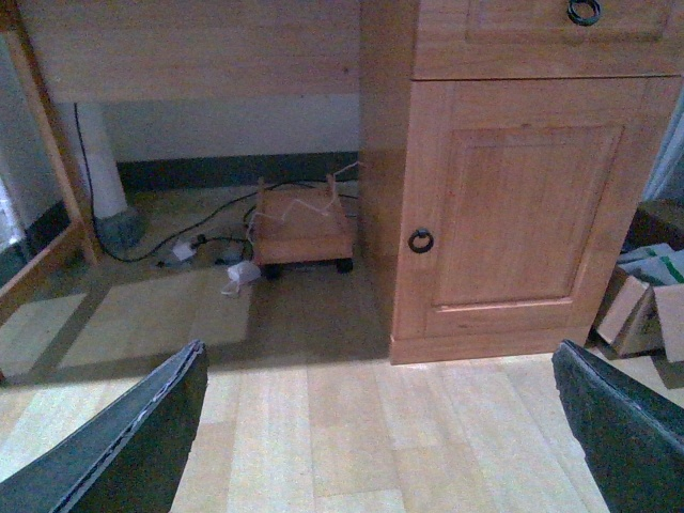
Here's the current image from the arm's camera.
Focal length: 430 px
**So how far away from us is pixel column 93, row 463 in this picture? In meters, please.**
Roughly 0.063m

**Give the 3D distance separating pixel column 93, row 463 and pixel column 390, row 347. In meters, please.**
Roughly 0.807m

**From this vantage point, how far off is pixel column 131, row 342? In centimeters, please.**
Roughly 93.2cm

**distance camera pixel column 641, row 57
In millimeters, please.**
Roughly 605mm

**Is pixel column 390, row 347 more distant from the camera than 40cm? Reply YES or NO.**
YES

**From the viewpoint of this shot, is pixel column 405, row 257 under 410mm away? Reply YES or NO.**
NO

